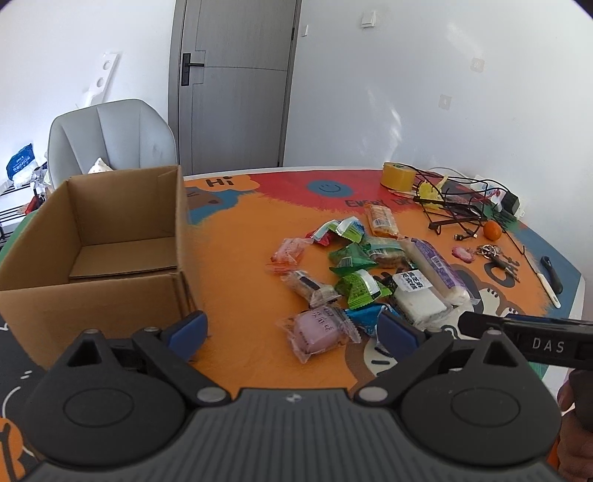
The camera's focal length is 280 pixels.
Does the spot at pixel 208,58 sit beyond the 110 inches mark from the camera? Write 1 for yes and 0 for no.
0
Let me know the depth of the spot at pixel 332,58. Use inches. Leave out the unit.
49.8
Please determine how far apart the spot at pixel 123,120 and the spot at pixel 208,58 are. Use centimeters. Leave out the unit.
105.8
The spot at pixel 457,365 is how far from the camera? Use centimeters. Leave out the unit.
8.1
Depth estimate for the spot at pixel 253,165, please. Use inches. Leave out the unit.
78.9
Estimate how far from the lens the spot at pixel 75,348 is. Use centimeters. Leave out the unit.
6.8
